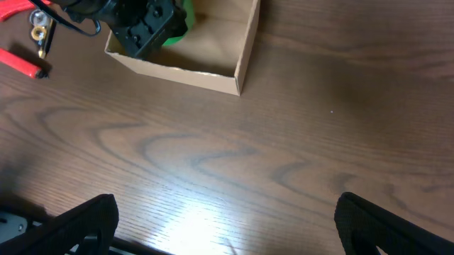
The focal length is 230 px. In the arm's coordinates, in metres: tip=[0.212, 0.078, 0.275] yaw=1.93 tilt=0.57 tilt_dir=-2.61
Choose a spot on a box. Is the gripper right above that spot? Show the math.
Box: at (203, 62)
Spot straight below the gripper: (243, 170)
Offset right in the image ≈ -0.071 m
Offset up in the image ≈ 0.187 m
Image right, in the arm's axes = (cos(yaw), sin(yaw)) = (cos(1.93), sin(1.93)) = (-0.352, 0.936)
Image up, in the arm's axes = (-sin(yaw), cos(yaw)) = (-0.936, -0.352)
Move = offset right × image right + offset up × image up = -0.071 × (-0.352, 0.936) + 0.187 × (-0.936, -0.352) = (-0.150, -0.132) m
Target = tip + move = (0.212, 0.078) + (-0.150, -0.132) = (0.062, -0.054) m
Distance to move = √((-0.150)² + (-0.132)²) = 0.200 m
Lined up (within 0.02 m)? 0.200 ≥ 0.02, so no
